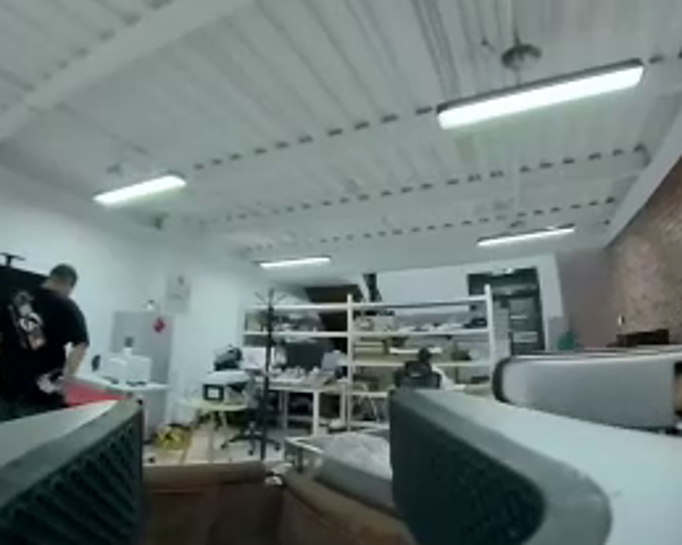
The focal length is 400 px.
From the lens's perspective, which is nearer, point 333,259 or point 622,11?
point 622,11

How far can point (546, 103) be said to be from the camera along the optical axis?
205.7 cm

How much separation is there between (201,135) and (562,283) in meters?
4.969

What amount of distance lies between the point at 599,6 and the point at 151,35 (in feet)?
8.491

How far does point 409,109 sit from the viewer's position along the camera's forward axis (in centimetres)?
288.0

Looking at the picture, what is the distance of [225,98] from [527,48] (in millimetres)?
2038

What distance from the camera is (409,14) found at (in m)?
1.927

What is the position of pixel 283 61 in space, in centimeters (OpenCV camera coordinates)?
(-34.6, -134.8, 227.9)

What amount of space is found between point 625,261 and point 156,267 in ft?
20.297

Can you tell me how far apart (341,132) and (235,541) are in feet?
10.328

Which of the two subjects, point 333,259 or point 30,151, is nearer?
point 30,151

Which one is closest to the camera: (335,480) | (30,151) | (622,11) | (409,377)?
(335,480)

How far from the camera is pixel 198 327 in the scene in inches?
219.42

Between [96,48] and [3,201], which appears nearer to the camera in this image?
[96,48]

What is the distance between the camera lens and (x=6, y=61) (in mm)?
1884

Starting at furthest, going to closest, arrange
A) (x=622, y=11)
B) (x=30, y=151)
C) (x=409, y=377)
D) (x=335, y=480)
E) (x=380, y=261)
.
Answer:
(x=380, y=261), (x=409, y=377), (x=30, y=151), (x=622, y=11), (x=335, y=480)

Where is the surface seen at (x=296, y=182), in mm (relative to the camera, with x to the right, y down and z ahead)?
(-478, -972, 4206)

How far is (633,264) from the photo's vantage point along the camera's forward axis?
14.520ft

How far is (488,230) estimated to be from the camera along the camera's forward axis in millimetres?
5225

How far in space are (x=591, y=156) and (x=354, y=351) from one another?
12.469 feet

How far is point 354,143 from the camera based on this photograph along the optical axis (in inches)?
130.23

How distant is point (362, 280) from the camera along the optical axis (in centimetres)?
577.9

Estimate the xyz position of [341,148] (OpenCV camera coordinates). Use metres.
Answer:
(0.017, -1.092, 3.395)
